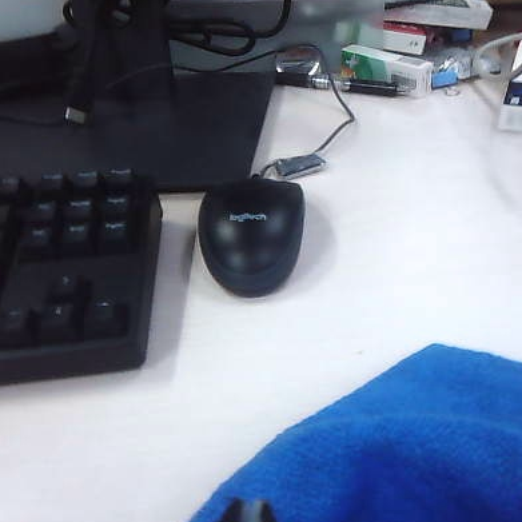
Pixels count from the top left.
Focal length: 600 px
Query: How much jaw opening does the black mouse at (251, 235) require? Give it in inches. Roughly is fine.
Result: 2
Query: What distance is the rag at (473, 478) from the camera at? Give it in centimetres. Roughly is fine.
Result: 17
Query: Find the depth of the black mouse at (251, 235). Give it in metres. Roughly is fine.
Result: 0.32
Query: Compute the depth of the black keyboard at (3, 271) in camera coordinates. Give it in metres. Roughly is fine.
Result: 0.31
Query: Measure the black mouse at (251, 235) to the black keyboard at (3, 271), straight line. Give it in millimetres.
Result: 126
